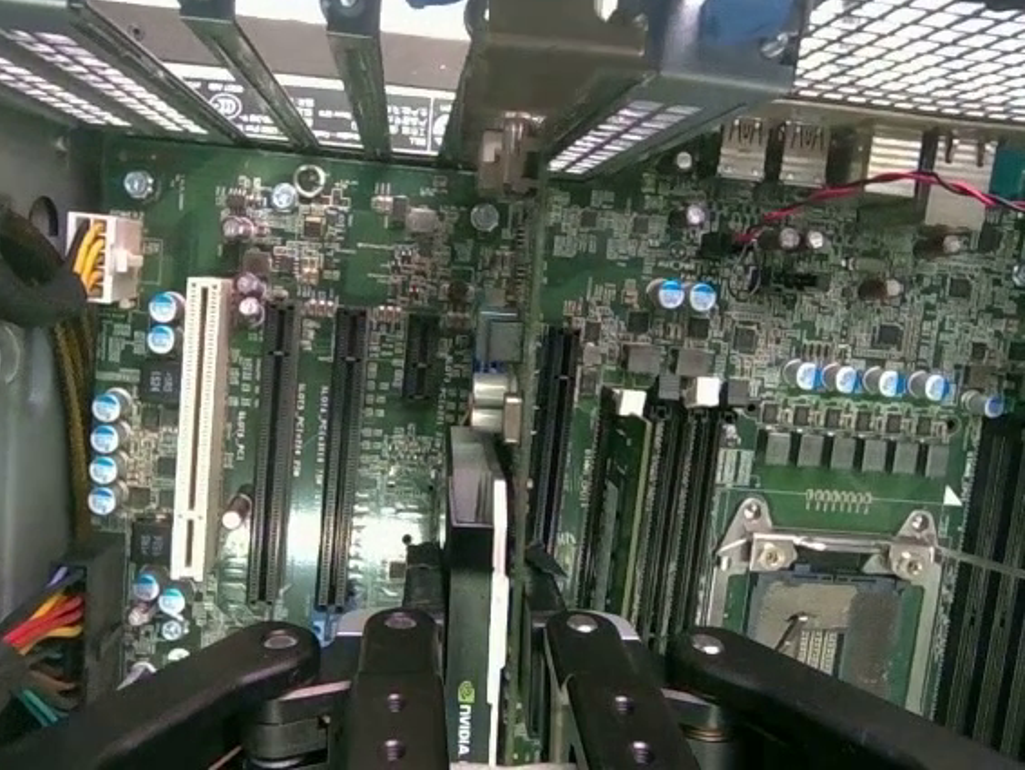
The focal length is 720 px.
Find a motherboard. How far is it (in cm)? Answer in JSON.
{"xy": [737, 399], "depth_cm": 20.3}
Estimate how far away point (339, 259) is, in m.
0.209
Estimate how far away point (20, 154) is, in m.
0.173
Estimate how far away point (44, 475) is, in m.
0.197
